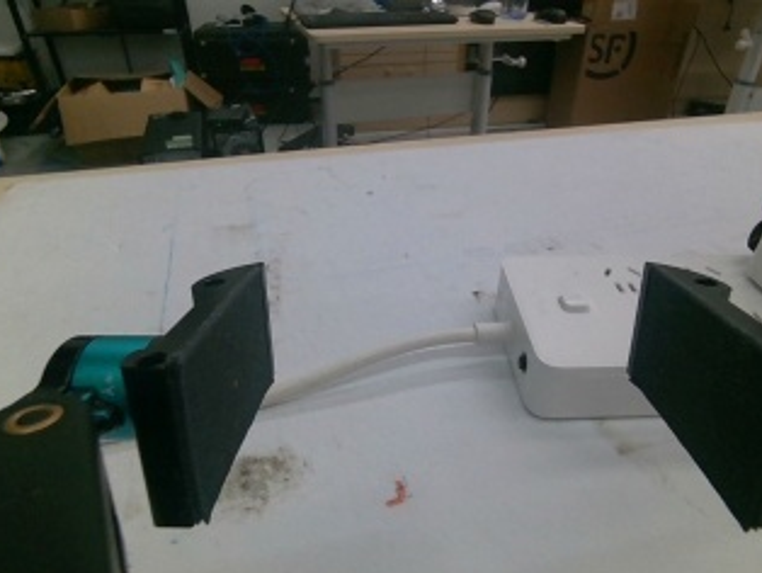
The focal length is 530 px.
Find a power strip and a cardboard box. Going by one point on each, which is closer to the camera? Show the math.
Power strip: at (566, 297), depth ≈ 24.3 cm
Cardboard box: at (617, 66), depth ≈ 246.2 cm
Compare the depths: 24.3 < 246.2
Closer: power strip
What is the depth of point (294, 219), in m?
0.377
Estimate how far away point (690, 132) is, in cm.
55.9
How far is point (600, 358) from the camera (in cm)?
21.2
